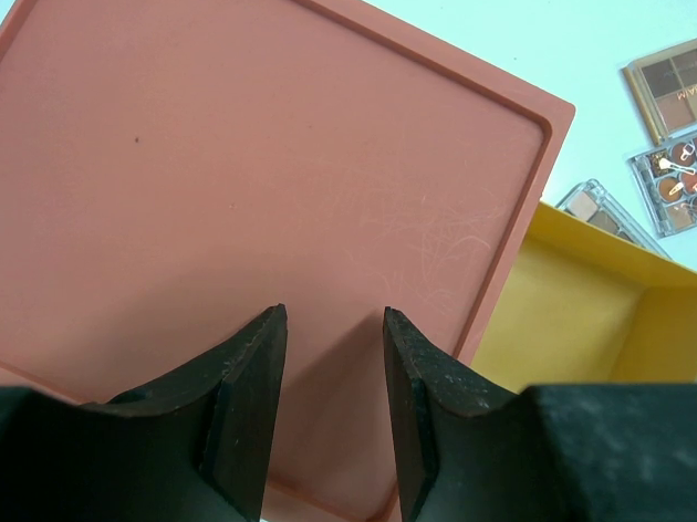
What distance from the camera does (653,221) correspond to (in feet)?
1.04

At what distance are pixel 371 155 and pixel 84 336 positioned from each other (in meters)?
0.12

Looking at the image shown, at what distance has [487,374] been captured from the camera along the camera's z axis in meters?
0.30

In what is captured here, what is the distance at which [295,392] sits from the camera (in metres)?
0.15

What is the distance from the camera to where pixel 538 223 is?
284 millimetres

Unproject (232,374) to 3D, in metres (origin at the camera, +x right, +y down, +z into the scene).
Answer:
(-0.023, 0.023, 0.088)

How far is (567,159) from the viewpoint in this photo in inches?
12.51

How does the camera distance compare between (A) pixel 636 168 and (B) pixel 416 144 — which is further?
(A) pixel 636 168

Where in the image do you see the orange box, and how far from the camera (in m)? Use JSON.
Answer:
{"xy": [272, 163], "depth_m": 0.155}

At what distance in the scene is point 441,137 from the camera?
16.0 centimetres

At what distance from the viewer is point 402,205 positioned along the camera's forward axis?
15.8cm

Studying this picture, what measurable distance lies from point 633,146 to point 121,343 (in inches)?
14.20

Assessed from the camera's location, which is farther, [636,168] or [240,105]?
[636,168]

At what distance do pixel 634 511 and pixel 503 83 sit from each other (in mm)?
162

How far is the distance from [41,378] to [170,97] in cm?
10.5

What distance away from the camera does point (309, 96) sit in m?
0.16

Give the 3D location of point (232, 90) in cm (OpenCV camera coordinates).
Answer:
(-4.2, -6.2, 15.7)
